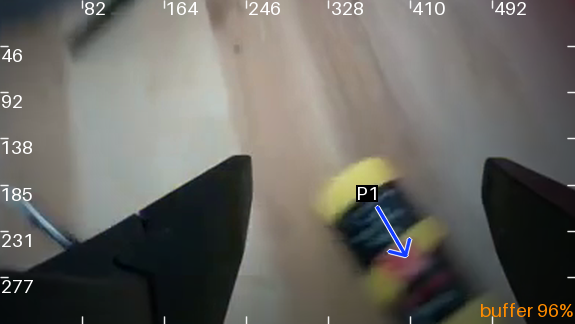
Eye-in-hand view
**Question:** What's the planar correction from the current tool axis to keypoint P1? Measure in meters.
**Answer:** right 0.020 and down 0.065

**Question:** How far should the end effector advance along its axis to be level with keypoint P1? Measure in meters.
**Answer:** 0.053

